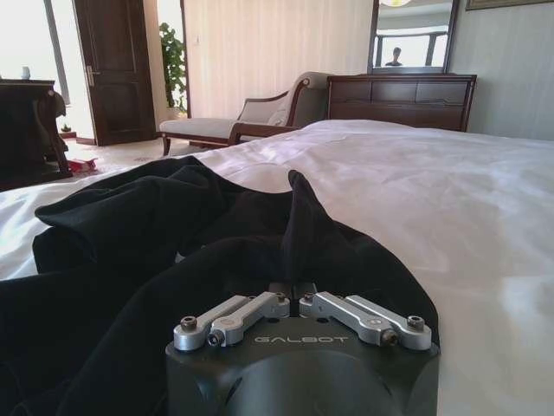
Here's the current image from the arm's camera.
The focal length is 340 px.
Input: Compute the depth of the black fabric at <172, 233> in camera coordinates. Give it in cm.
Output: 26.8 cm.
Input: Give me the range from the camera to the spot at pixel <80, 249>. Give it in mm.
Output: 241 mm, roughly.
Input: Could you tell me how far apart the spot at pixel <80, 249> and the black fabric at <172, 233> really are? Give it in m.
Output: About 0.065 m, straight-line.
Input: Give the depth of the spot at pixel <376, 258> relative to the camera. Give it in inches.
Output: I'd estimate 11.2 in.
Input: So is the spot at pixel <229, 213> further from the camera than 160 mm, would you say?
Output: Yes.
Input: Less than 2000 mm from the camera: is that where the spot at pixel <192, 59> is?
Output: No.
